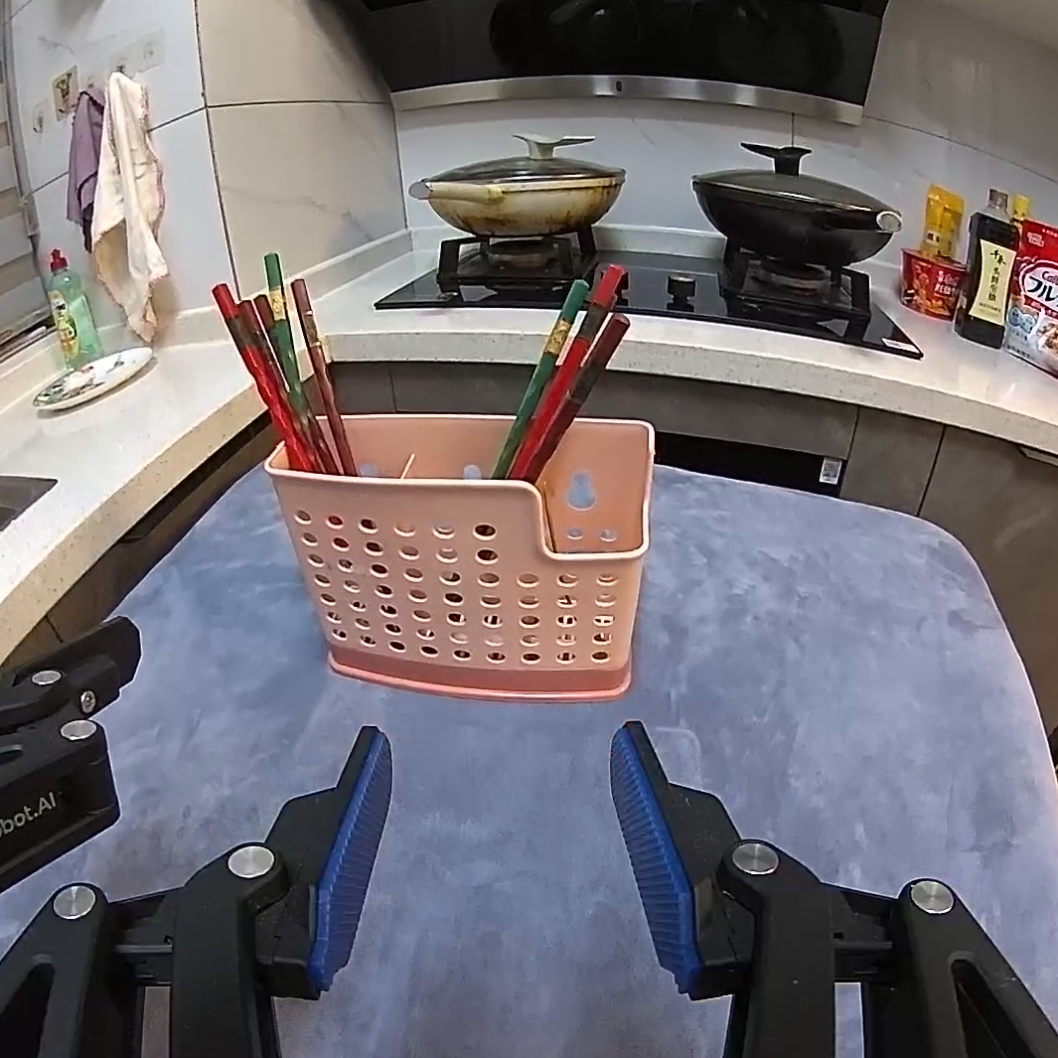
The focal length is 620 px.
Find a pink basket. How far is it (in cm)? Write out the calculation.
Pixel: (438, 580)
Endpoints: (295, 551), (643, 561)
Span in the image = sqrt((643 - 295)**2 + (561 - 551)**2) = 348 px
True span ~ 17.8 cm
Depth = focal length * true span / span in the image = 620 * 17.8 / 348 = 31.7 cm
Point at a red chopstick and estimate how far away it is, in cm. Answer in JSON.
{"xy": [615, 329], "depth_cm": 21.2}
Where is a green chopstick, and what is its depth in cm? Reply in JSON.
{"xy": [582, 288], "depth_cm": 26.4}
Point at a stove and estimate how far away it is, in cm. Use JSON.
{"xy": [742, 288], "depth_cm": 78.4}
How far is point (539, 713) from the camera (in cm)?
34.4
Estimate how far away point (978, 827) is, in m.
0.252
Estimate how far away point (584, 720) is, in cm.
33.9
